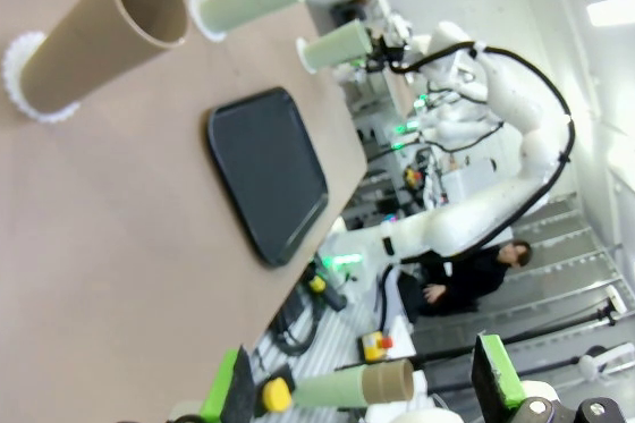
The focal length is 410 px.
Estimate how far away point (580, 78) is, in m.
3.890
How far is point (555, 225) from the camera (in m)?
4.879
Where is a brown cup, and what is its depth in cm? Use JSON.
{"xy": [102, 30], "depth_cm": 24.3}
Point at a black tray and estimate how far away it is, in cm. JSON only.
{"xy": [257, 142], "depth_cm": 68.8}
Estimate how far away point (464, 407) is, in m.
3.156
